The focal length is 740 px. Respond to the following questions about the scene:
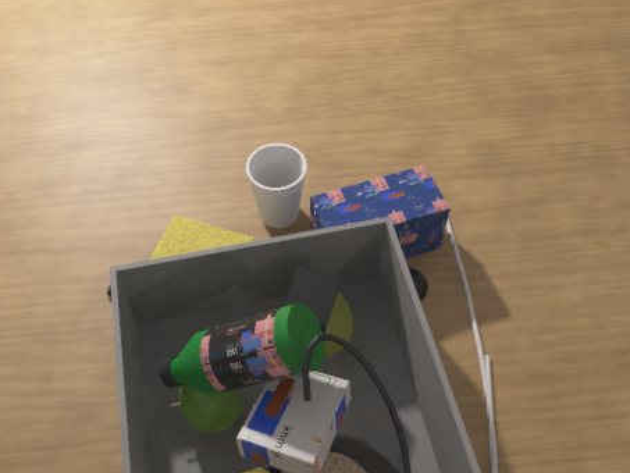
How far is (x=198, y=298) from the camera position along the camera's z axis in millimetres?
839

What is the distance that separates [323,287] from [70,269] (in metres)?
0.338

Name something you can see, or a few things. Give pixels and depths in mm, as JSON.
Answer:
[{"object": "bottle", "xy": [246, 352], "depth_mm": 668}, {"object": "block", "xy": [315, 294], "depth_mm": 763}, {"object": "cup", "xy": [277, 173], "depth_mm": 931}]

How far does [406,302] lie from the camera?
0.771 m

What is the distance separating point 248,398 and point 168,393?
0.286ft

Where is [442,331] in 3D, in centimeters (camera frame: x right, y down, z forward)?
(14.4, 10.7, 85.8)

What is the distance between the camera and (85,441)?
2.561 feet

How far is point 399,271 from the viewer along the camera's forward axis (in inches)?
30.56

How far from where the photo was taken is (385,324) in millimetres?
859

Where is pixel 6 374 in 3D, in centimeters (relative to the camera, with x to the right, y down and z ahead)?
(-34.7, 15.6, 82.2)

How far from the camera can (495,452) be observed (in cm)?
77.6

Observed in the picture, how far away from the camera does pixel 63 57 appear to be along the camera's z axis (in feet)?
3.671

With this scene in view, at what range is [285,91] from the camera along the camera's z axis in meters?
1.077
